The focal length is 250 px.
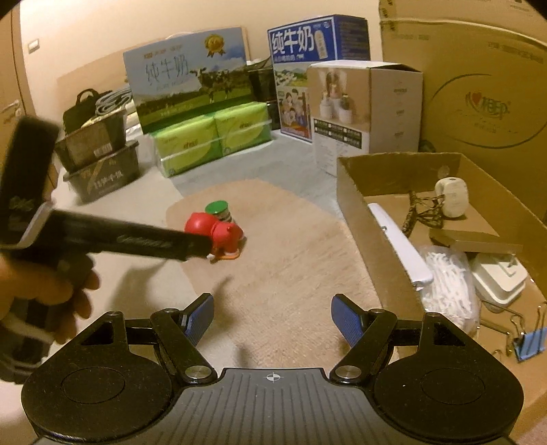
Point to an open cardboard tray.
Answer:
[356, 185]

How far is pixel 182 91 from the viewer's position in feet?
1.533

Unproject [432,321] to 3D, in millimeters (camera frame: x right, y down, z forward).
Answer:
(58, 31, 76)

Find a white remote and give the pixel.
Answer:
(398, 246)

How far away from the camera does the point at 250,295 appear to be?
0.241 m

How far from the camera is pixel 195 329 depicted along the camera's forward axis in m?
0.096

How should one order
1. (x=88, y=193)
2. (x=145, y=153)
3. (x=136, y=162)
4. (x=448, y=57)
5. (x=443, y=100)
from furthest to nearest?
(x=145, y=153) → (x=136, y=162) → (x=88, y=193) → (x=443, y=100) → (x=448, y=57)

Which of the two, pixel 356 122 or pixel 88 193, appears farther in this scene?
pixel 88 193

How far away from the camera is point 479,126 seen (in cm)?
25.0

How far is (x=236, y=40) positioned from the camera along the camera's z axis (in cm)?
45.6

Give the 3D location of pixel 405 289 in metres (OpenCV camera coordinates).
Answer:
(0.090, 0.036, 0.153)

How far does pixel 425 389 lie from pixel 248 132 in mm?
570

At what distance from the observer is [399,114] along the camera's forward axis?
11.97 inches

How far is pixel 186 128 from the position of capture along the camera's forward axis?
462 mm

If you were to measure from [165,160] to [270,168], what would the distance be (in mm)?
213

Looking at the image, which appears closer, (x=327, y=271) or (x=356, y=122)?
(x=327, y=271)

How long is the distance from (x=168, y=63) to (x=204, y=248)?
1.481 feet

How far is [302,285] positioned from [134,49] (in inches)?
21.38

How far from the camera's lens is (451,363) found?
52 millimetres
